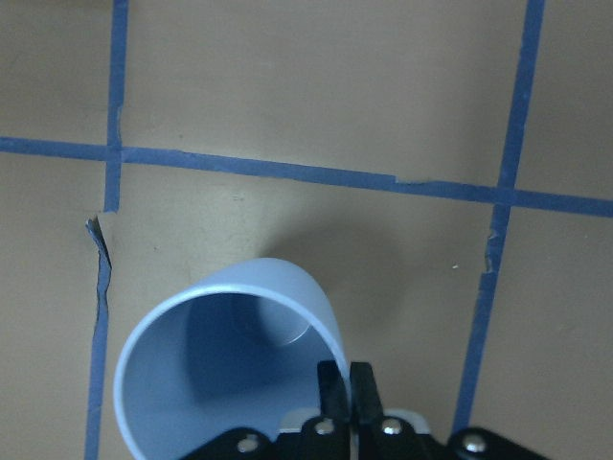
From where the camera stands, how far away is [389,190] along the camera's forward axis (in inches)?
10.52

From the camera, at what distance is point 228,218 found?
0.913ft

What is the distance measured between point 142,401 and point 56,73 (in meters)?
0.22

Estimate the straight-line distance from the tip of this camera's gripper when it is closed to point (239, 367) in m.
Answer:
0.08

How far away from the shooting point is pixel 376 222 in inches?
10.63

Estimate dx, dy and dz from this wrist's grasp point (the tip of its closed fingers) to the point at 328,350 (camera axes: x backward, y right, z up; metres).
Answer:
(-0.067, -0.003, -0.003)

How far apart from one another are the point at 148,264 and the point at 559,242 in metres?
0.25

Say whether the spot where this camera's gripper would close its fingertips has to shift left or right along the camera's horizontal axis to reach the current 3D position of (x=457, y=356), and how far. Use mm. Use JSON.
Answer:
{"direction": "right", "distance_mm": 79}

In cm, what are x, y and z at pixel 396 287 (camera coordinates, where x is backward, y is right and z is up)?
(-27.3, 5.4, -3.5)

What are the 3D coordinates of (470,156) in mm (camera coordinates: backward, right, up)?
(-261, 95, 44)

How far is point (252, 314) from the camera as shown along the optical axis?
250mm

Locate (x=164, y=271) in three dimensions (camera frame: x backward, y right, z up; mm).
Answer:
(-286, -93, -26)

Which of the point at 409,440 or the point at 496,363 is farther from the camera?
the point at 496,363

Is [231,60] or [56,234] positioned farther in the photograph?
[56,234]

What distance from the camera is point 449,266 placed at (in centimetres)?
26.9

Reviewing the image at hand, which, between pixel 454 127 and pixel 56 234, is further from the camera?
pixel 56 234

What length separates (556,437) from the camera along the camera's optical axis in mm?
275

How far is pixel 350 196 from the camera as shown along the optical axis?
0.27 metres

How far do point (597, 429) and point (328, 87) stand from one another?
26.6cm

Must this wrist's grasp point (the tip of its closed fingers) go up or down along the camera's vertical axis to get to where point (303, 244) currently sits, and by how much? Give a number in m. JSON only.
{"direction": "up", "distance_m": 0.049}

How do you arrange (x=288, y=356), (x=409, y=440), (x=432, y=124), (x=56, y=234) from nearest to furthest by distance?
(x=409, y=440) → (x=288, y=356) → (x=432, y=124) → (x=56, y=234)

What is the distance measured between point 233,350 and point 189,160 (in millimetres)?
121

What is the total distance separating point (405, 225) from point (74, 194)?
0.692 feet

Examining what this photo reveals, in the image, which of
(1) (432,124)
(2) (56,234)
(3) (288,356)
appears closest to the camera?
(3) (288,356)

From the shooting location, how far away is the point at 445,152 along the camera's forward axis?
10.30 inches

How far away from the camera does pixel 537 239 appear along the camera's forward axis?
263 mm

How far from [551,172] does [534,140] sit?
21 millimetres
